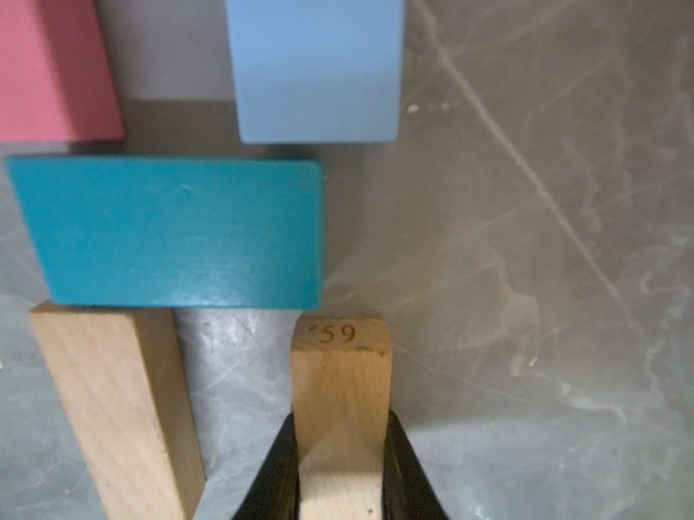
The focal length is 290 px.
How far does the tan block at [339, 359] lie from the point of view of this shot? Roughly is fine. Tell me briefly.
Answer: It's 69 millimeters away.
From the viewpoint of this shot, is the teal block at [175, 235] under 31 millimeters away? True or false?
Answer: False.
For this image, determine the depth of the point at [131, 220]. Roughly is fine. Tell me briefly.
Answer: It's about 55 millimeters away.
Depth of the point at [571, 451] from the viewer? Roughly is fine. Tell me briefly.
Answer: Maybe 100 millimeters.
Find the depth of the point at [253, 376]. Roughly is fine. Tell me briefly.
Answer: Looks like 87 millimeters.
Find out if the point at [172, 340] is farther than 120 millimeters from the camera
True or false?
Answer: False.
